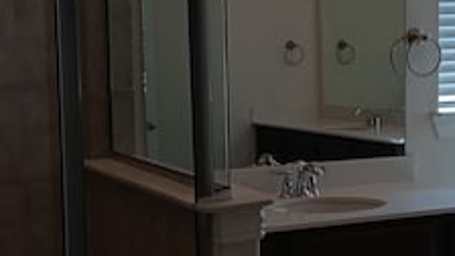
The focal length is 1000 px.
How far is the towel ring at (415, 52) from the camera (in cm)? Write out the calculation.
Opposite edges: (388, 52), (442, 52)
True size ≈ 19.9 cm
Size in pixels = 442 - 388 = 54 px
Distance = focal length * true size / size in pixels = 1000 * 19.9 / 54 = 368.5 cm
